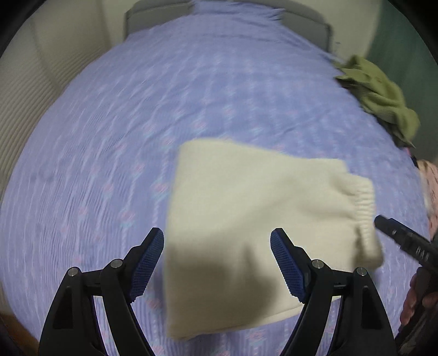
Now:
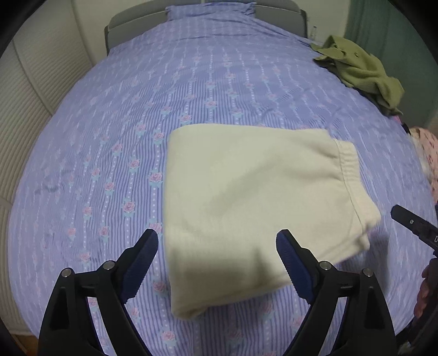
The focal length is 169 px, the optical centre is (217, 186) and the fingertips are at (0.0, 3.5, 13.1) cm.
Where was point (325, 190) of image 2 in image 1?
[337, 230]
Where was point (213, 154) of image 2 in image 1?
[227, 176]
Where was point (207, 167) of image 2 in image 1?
[219, 191]
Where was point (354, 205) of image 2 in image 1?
[363, 249]
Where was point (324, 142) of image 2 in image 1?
[342, 176]
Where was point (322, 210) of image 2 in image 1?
[331, 252]
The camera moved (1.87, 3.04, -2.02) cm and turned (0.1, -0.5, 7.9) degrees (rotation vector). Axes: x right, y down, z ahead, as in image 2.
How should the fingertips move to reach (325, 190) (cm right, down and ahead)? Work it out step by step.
Same point in image 1: (337, 230)
Lens distortion: too large to triangulate
Depth by eye ≈ 21.0 cm
Right of the camera ≈ 15.8 cm
Down from the camera ≈ 0.7 cm
From the fingertips = (right, down, depth) - fingertips = (15.8, 0.7, 21.0) - (0.0, 3.5, 13.1) = (15.8, -2.8, 7.9) cm
Between the fingers? no
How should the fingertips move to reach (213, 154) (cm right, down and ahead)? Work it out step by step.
Same point in image 1: (227, 176)
Lens distortion: small
With the camera's turn undone = (227, 176) rotated by (-0.1, 0.5, -7.9) degrees = (227, 175)
Parallax in y = 175 - 154 = 21 px
Pixels from centre = 175 - 186 = -11 px
Depth = (focal length · move down - pixels from centre · move ahead) / parallax = (169 · 3.04 - (-11) · (-2.02)) / 21 = (513.76 - 22.22) / 21 = 491.54 / 21 = 23.4 cm
Right of the camera = (x - centre x) · depth / focal length = (213 - 217) · 23.4 / 169 = -0.6 cm
Down from the camera = (y - centre y) · depth / focal length = (154 - 186) · 23.4 / 169 = -4.4 cm
From the fingertips = (right, down, depth) - fingertips = (-0.6, -4.4, 23.4) - (0.0, 3.5, 13.1) = (-0.6, -7.9, 10.3) cm
Between the fingers? no
